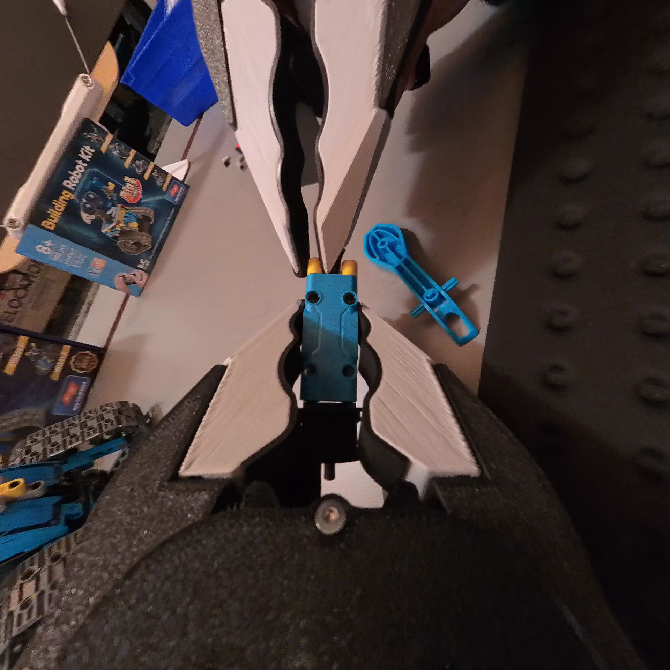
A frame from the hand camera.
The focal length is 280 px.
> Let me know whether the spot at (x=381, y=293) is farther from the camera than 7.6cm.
yep
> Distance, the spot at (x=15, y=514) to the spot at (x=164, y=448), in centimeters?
20.8
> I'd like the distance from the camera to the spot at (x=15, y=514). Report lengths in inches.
6.9
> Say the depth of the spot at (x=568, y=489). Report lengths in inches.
3.6
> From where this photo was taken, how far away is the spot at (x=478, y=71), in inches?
7.3
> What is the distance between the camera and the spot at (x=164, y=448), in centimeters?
6.8
